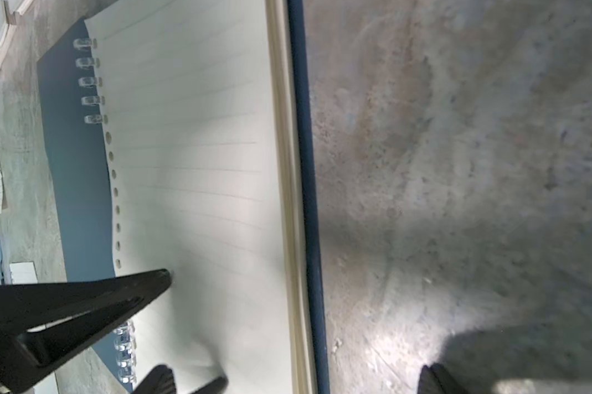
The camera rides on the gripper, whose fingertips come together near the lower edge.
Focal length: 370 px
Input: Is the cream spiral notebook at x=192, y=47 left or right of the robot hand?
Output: Left for the cream spiral notebook at x=192, y=47.
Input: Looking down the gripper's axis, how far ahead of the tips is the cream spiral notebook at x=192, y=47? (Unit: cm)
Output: 9.7 cm or so.
